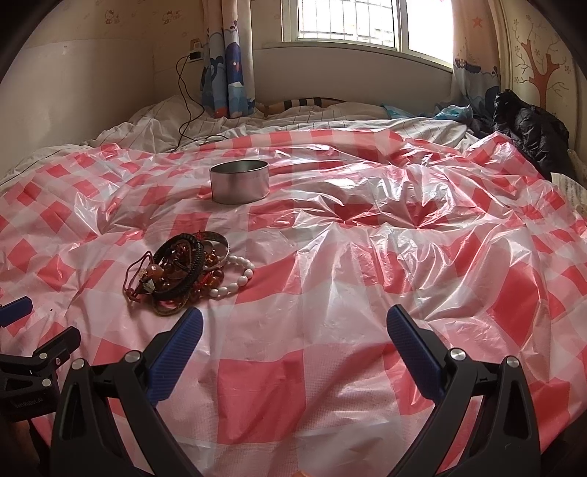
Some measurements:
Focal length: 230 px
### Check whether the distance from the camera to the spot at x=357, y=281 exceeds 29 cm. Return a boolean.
False

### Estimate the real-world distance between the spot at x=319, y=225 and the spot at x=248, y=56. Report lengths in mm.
Best guess: 1019 mm.

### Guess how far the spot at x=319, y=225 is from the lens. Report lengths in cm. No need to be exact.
Its depth is about 26 cm.

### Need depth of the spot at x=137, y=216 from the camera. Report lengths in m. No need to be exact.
Maybe 0.32 m.

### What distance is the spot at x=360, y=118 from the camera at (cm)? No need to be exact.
About 84 cm.

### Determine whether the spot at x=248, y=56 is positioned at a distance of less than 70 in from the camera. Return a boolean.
True

